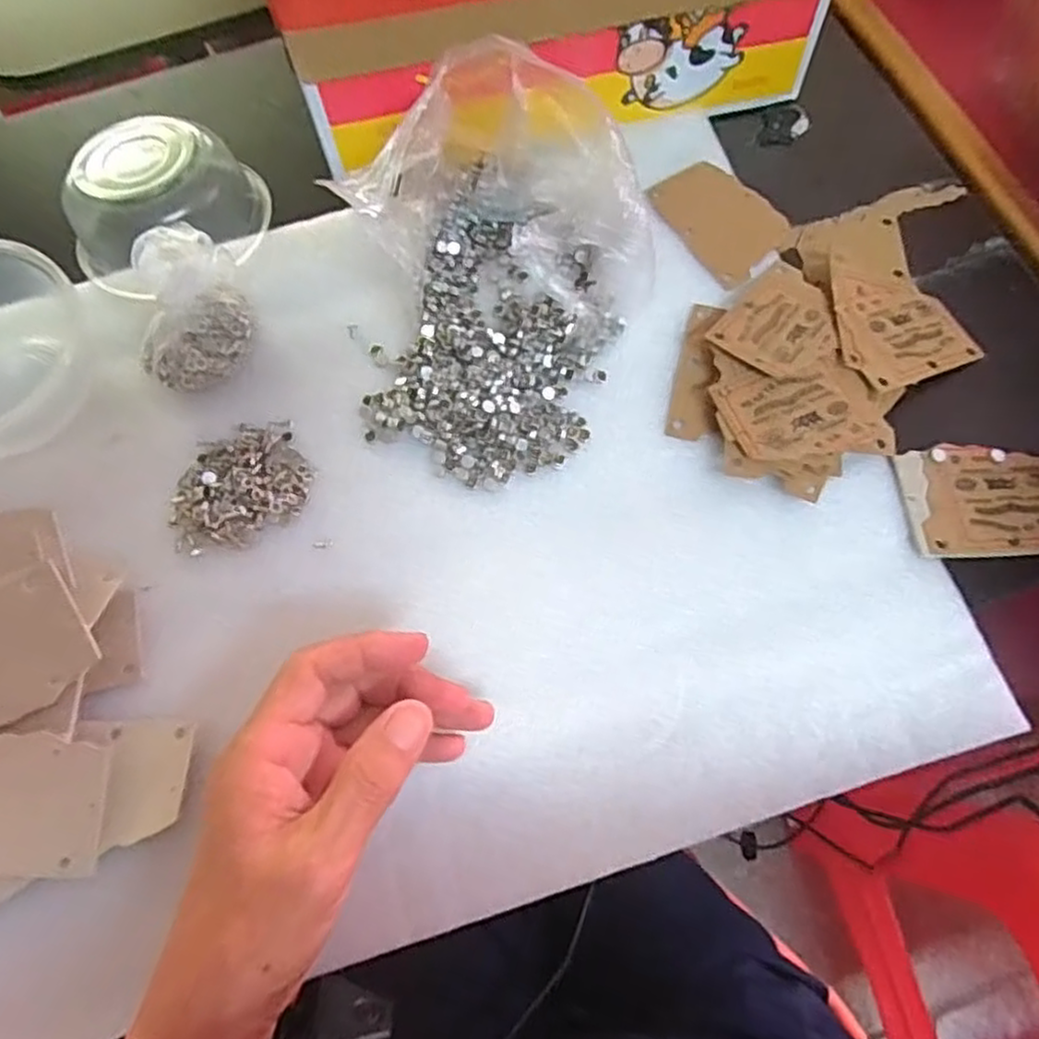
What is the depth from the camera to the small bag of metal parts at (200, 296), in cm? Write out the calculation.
Edges: (187, 223), (187, 393)
True size parallel to the image plane ≈ 8.6 cm
Size in the image = 393 - 223 = 170 px
Focal length ≈ 730 px
Distance from the camera = focal length * true size / size in the image = 730 * 8.6 / 170 = 36.9 cm
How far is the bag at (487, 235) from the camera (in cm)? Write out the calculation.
Edges: (493, 36), (493, 487)
True size parallel to the image plane ≈ 21.5 cm
Size in the image = 487 - 36 = 451 px
Distance from the camera = focal length * true size / size in the image = 730 * 21.5 / 451 = 34.8 cm
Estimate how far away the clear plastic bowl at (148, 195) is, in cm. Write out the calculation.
Edges: (61, 204), (272, 205)
True size parallel to the image plane ≈ 11.7 cm
Size in the image = sqrt((272 - 61)^2 + (205 - 204)^2) = 211 px
Distance from the camera = focal length * true size / size in the image = 730 * 11.7 / 211 = 40.5 cm
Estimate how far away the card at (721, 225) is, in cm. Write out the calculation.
Edges: (664, 179), (747, 278)
True size parallel to the image plane ≈ 7.2 cm
Size in the image = sqrt((747 - 664)^2 + (278 - 179)^2) = 129 px
Distance from the camera = focal length * true size / size in the image = 730 * 7.2 / 129 = 40.7 cm
